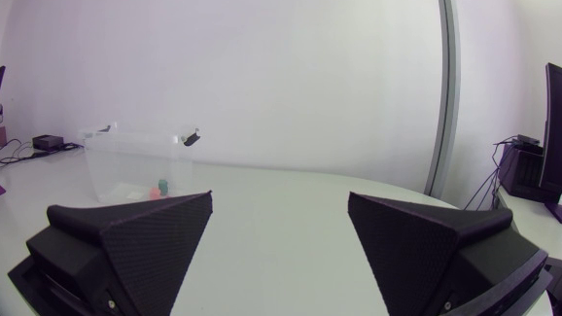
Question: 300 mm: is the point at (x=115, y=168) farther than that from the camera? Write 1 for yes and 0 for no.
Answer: 1

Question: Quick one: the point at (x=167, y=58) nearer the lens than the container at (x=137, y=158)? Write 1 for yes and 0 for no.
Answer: 0

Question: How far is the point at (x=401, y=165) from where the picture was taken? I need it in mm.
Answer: Its depth is about 844 mm.

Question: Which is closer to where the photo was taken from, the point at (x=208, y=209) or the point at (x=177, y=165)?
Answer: The point at (x=208, y=209), I think.

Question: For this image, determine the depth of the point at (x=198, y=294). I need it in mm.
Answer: Around 249 mm.

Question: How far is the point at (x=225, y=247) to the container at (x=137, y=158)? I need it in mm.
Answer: roughly 243 mm

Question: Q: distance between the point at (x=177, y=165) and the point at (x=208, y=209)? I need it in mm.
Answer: Close to 363 mm.

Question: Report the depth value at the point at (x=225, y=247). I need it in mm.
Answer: It's 363 mm away.

